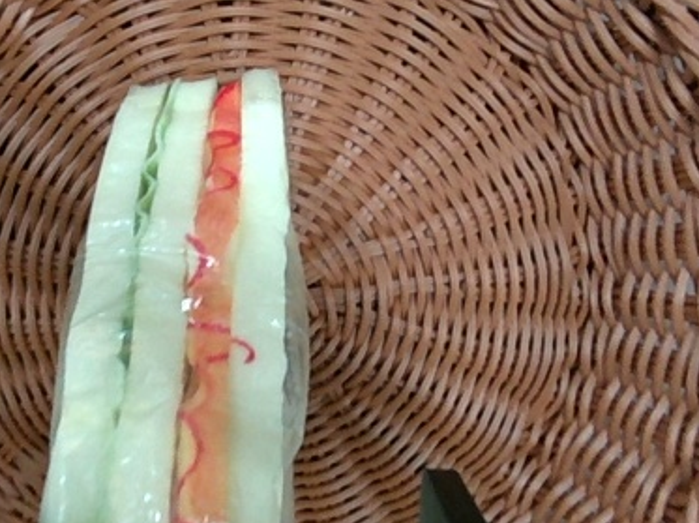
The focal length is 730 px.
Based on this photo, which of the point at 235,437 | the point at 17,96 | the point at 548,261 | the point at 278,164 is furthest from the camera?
the point at 548,261

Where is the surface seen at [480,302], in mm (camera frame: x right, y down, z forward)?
(42, 13, 243)

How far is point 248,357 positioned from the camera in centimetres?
15.9

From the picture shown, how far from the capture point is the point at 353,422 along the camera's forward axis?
25.0 cm

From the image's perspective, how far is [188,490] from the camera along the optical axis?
0.142 meters

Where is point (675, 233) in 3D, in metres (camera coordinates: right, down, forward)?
(0.093, -0.008, 0.220)

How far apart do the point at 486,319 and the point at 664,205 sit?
0.063 meters

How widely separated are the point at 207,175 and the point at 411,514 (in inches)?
5.82

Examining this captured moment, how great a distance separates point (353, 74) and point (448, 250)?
6.4 centimetres

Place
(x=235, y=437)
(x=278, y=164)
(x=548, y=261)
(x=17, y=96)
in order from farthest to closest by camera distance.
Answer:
(x=548, y=261) → (x=17, y=96) → (x=278, y=164) → (x=235, y=437)

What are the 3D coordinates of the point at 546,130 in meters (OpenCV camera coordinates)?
(0.061, -0.042, 0.237)

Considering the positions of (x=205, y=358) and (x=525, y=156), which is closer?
(x=205, y=358)

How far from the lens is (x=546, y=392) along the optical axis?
25.3 centimetres

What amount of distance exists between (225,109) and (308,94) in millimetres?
42

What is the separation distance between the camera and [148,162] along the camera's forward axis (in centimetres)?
18.1

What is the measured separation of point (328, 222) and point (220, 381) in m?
0.091

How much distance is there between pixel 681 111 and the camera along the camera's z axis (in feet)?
0.671

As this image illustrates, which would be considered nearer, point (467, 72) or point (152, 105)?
point (152, 105)

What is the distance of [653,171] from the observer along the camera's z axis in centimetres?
21.9

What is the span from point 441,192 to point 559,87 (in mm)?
47

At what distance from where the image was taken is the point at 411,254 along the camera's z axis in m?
0.239

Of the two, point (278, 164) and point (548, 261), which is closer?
point (278, 164)

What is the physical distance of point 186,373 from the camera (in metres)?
0.154
